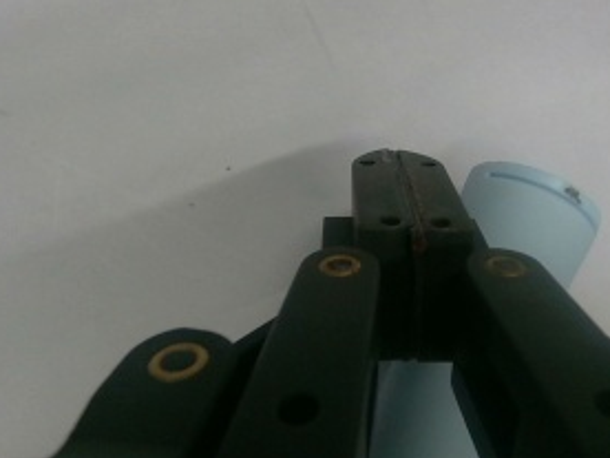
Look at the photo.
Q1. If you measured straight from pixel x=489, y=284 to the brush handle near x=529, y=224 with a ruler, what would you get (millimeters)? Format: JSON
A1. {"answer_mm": 28}

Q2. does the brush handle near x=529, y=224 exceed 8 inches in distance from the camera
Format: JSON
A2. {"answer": false}

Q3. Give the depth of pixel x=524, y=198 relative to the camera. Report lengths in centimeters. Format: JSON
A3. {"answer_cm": 8.9}

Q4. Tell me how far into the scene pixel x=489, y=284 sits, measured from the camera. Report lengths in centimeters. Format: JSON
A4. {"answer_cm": 6.8}

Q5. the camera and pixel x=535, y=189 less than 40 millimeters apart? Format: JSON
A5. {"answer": false}

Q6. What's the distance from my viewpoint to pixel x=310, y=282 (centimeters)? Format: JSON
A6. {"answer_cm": 7.1}

